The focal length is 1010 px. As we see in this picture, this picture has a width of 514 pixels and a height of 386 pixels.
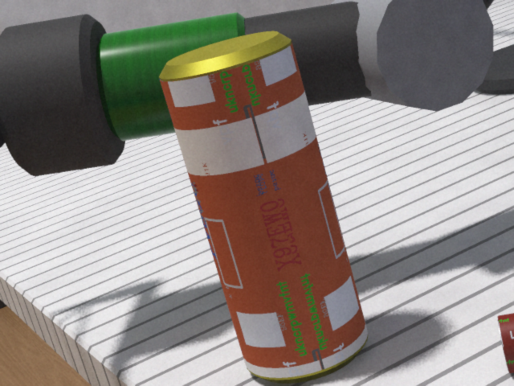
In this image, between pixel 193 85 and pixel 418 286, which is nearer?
pixel 193 85

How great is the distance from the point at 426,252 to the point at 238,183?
157 millimetres

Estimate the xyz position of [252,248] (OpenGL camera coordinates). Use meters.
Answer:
(-0.002, -0.021, -0.385)

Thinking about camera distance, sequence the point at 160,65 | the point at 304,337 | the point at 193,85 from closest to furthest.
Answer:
the point at 193,85, the point at 304,337, the point at 160,65

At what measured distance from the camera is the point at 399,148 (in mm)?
698

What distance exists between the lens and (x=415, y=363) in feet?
1.290

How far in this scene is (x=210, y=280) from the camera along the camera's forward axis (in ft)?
1.794

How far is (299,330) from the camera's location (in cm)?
39.3

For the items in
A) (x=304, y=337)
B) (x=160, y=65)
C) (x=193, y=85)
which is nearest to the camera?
(x=193, y=85)

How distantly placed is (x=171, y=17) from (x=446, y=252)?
11.529 ft

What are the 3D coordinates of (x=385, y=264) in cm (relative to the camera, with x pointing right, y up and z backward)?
(6.3, -3.6, -50.0)

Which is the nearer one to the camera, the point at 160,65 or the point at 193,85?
the point at 193,85

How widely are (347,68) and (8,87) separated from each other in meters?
0.149

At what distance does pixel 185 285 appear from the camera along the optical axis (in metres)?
0.550

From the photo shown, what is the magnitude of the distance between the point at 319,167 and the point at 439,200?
0.195m

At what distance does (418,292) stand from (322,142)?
1.077ft

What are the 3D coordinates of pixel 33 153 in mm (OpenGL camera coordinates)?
(-100, 18, -452)

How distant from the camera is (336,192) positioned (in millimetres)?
639

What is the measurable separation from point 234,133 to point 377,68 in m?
0.088

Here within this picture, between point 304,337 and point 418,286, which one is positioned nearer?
point 304,337

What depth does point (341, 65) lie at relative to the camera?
0.444 m

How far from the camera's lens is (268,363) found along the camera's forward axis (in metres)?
0.402

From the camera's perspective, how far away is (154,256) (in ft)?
2.018
